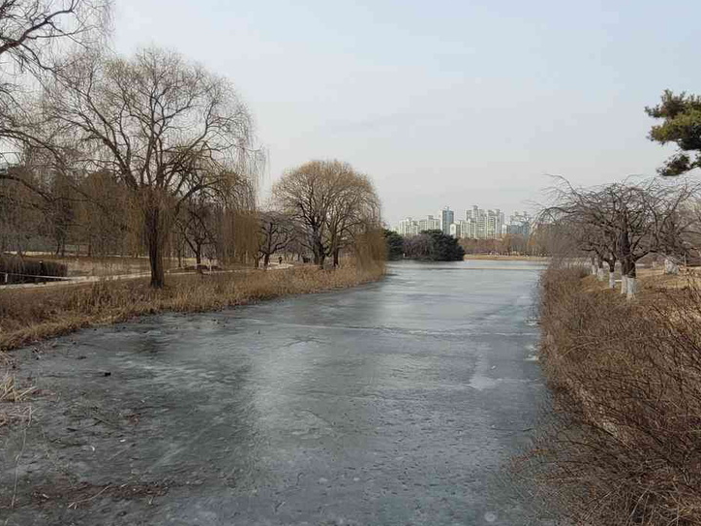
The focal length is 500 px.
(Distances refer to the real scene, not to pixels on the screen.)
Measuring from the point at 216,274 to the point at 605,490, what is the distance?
1746 cm

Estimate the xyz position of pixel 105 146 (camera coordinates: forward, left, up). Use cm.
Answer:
(1466, 708, 335)

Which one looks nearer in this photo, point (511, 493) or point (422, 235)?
point (511, 493)

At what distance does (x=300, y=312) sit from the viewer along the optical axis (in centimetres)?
1593

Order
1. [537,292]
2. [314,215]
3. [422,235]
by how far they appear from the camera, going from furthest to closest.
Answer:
[422,235] > [314,215] > [537,292]

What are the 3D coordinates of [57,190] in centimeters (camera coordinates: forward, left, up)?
(1088, 627, 155)

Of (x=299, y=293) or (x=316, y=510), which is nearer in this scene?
(x=316, y=510)

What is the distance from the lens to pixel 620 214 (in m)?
11.7

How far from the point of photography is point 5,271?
11.6 m

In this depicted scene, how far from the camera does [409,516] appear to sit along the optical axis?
3420 millimetres

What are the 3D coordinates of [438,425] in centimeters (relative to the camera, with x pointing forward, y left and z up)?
(538, -94, -175)

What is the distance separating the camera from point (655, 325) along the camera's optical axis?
3085 mm

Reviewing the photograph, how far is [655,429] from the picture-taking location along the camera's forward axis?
2.44 m

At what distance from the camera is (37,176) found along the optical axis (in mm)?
10342

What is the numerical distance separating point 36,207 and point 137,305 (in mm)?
4764

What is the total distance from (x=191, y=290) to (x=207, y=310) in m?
1.29

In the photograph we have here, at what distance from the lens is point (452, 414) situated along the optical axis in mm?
5799

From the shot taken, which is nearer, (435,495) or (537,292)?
(435,495)

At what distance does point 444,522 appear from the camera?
335cm

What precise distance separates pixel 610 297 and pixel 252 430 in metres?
7.56

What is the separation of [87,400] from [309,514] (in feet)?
13.4

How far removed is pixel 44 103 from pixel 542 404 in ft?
37.6

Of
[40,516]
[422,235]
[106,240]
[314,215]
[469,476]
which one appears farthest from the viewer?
[422,235]
